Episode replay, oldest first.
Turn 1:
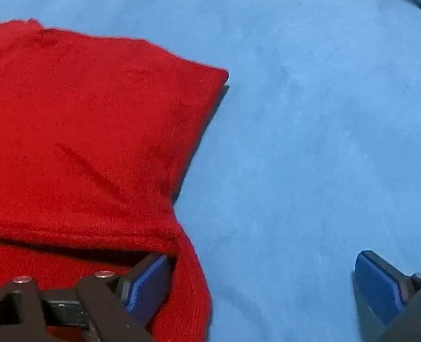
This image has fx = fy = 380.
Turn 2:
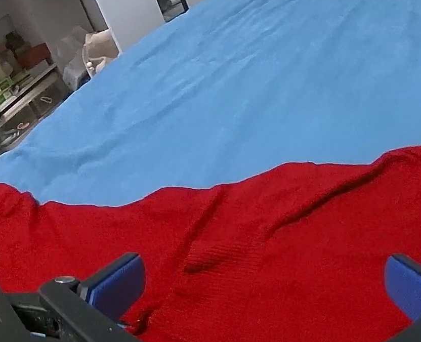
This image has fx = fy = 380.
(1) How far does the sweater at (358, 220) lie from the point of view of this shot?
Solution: Around 27.3cm.
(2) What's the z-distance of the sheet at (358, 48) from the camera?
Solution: Around 50.1cm.
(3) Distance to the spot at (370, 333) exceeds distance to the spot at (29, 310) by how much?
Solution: Around 11.9cm.
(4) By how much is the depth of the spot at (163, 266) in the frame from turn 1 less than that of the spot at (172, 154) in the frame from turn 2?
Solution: 31.1cm.
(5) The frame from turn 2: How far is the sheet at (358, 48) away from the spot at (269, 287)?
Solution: Around 39.9cm.
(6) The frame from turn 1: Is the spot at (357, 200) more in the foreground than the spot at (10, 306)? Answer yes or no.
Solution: No.
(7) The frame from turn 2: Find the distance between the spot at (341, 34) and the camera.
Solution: Around 55.5cm.
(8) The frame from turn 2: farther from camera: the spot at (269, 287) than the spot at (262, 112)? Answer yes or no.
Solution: No.
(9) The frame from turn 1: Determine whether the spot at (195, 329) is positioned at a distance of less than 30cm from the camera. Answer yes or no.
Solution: Yes.
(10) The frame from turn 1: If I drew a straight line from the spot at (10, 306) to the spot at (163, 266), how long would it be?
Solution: Around 5.5cm.
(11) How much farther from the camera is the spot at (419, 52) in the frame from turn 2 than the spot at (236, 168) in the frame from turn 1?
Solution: 22.6cm.
